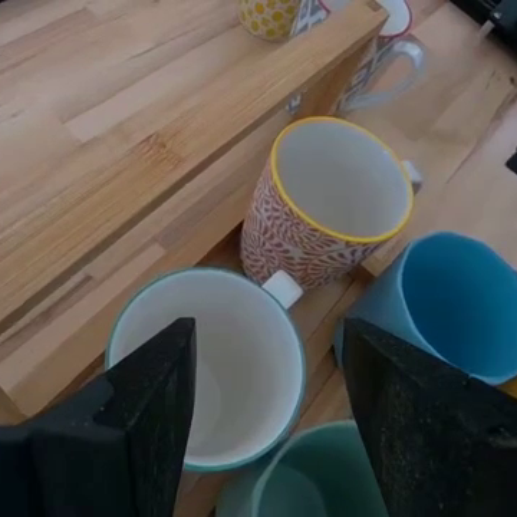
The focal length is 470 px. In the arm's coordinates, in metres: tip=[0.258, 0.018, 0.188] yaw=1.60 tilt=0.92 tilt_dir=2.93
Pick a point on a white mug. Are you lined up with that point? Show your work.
White mug: at (249, 342)
Where the gripper would land if lowered straight down: (151, 459)
Error right in the image ~ 0.027 m
Error up in the image ~ 0.039 m
Image right, in the arm's axes = (cos(yaw), sin(yaw)) = (cos(1.60), sin(1.60)) = (-0.029, 1.000)
Image up, in the arm's axes = (-sin(yaw), cos(yaw)) = (-1.000, -0.029)
Move = error right * image right + error up * image up = 0.027 * (-0.029, 1.000) + 0.039 * (-1.000, -0.029) = (-0.040, 0.026) m
Target = tip + move = (0.258, 0.018) + (-0.040, 0.026) = (0.218, 0.044) m
Distance to move = sqrt((-0.040)**2 + 0.026**2) = 0.048 m
Lined up (within 0.02 m)? 0.048 >= 0.02, so no
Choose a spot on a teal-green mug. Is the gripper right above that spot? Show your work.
Teal-green mug: at (312, 481)
Where the gripper would land if lowered straight down: (151, 459)
Error right in the image ~ 0.095 m
Error up in the image ~ -0.011 m
Image right, in the arm's axes = (cos(yaw), sin(yaw)) = (cos(1.60), sin(1.60)) = (-0.029, 1.000)
Image up, in the arm's axes = (-sin(yaw), cos(yaw)) = (-1.000, -0.029)
Move = error right * image right + error up * image up = 0.095 * (-0.029, 1.000) + (-0.011) * (-1.000, -0.029) = (0.008, 0.095) m
Target = tip + move = (0.258, 0.018) + (0.008, 0.095) = (0.266, 0.113) m
Distance to move = sqrt(0.008**2 + 0.095**2) = 0.095 m
Lined up (within 0.02 m)? 0.095 >= 0.02, so no
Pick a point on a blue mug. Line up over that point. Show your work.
Blue mug: at (450, 300)
Where the gripper would land if lowered straight down: (151, 459)
Error right in the image ~ 0.178 m
Error up in the image ~ 0.095 m
Image right, in the arm's axes = (cos(yaw), sin(yaw)) = (cos(1.60), sin(1.60)) = (-0.029, 1.000)
Image up, in the arm's axes = (-sin(yaw), cos(yaw)) = (-1.000, -0.029)
Move = error right * image right + error up * image up = 0.178 * (-0.029, 1.000) + 0.095 * (-1.000, -0.029) = (-0.100, 0.175) m
Target = tip + move = (0.258, 0.018) + (-0.100, 0.175) = (0.158, 0.193) m
Distance to move = sqrt((-0.100)**2 + 0.175**2) = 0.202 m
Lined up to begin with (within 0.02 m)? 0.202 >= 0.02, so no
